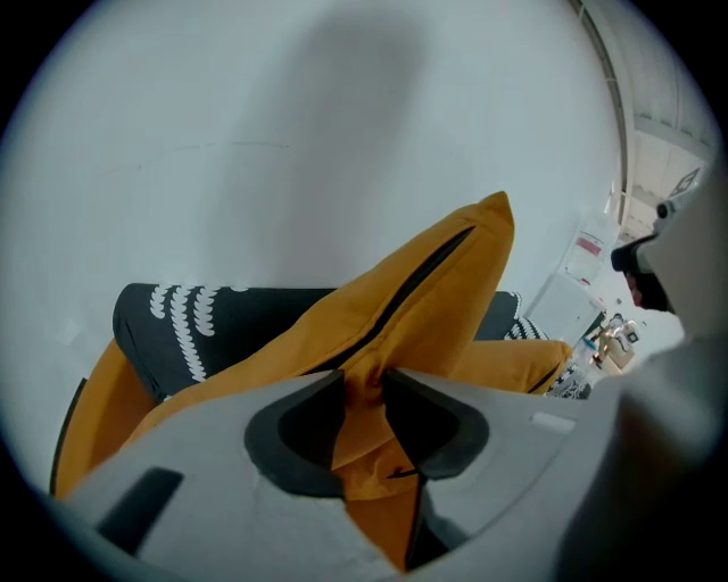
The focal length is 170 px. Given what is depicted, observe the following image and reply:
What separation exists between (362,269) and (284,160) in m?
0.287

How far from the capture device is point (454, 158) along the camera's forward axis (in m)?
0.316

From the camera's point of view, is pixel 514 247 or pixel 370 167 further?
pixel 514 247

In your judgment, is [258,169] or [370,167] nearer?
[258,169]

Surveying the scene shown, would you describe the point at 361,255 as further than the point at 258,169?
Yes

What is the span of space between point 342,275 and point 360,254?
0.221 ft

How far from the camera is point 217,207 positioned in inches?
9.90

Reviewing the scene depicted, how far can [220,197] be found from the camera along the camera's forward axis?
244mm

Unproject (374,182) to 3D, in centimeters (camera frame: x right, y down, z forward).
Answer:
(2.0, -21.6, 31.4)

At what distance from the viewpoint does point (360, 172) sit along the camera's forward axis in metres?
0.296

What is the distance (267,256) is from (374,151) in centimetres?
30.6

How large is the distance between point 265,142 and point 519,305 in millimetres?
1136

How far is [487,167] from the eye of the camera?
341 mm

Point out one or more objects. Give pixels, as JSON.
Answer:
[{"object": "fabric", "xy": [398, 307]}]

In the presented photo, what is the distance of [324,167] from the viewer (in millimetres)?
276

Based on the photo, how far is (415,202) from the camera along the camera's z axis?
0.359 meters

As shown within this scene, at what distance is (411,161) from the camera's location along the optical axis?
0.305 m

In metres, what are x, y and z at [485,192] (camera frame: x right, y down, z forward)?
(0.334, -0.268, 0.383)
